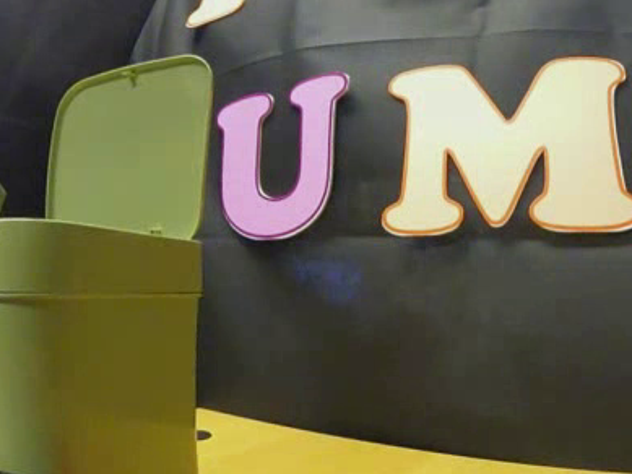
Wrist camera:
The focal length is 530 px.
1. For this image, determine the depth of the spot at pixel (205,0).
Depth: 1.191 m.
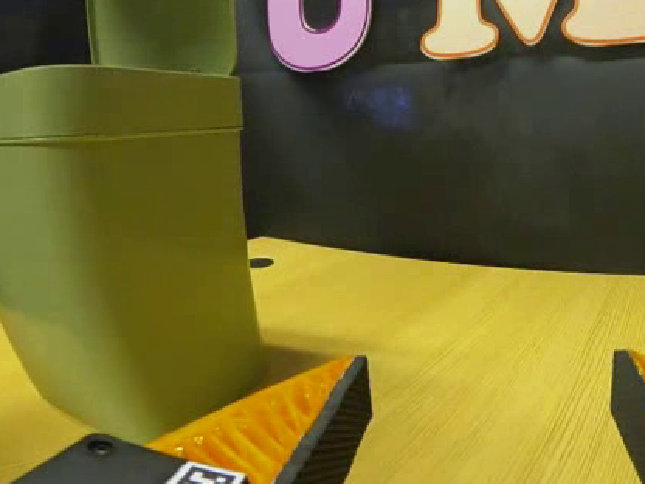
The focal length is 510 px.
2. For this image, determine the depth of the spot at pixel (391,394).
Depth: 0.424 m.
